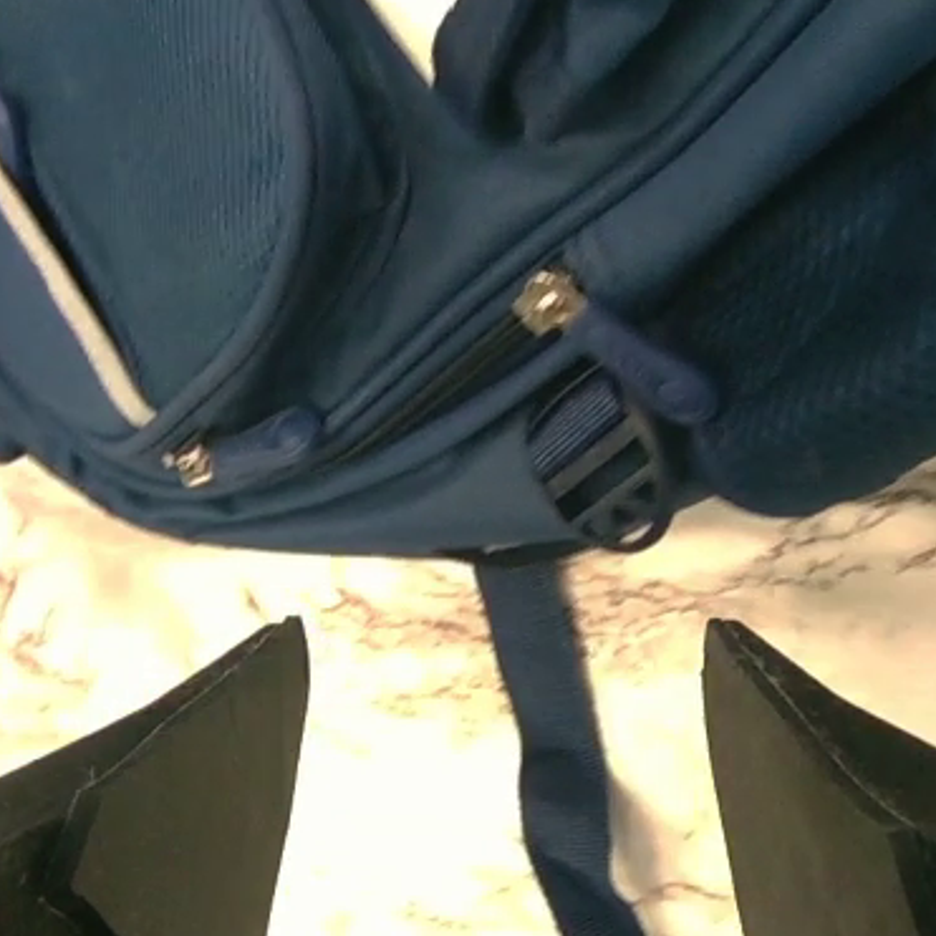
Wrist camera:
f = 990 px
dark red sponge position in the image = Can't see any dark red sponge.
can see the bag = Yes.
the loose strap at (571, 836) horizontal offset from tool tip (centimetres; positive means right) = 1.4
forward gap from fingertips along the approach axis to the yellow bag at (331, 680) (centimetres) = No yellow bag visible.
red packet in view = No.
